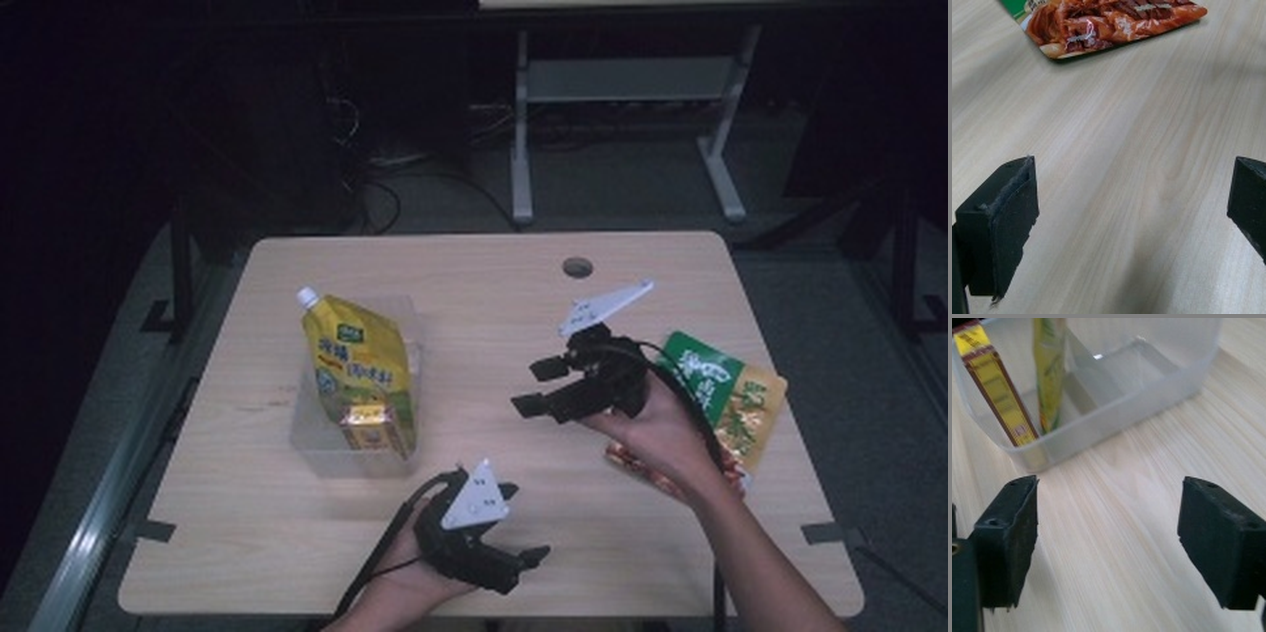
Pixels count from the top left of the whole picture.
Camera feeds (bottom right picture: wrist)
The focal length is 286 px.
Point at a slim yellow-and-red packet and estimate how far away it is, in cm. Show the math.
Pixel: (993, 382)
Opposite edges: (981, 391), (1008, 377)
Span in the image = √((1008 - 981)² + (391 - 377)²) = 30 px
Actual span ≈ 2.2 cm
Depth = focal length · actual span / span in the image = 286 · 2.2 / 30 = 21.0 cm
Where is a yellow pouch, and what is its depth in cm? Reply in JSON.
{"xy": [1049, 370], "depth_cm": 22.0}
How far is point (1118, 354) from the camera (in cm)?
36.4
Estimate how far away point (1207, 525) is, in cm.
8.3
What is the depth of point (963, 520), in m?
0.273
